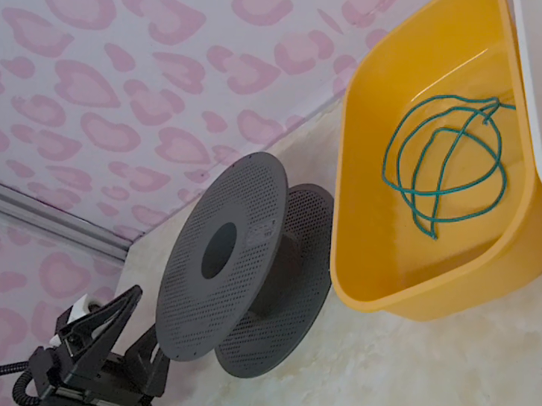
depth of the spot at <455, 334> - 32.3 cm
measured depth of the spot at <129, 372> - 54.5 cm
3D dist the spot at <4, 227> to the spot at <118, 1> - 46.4 cm
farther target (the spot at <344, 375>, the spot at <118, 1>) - the spot at <118, 1>
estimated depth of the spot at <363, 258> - 37.4 cm
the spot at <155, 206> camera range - 91.0 cm
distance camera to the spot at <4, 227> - 93.7 cm
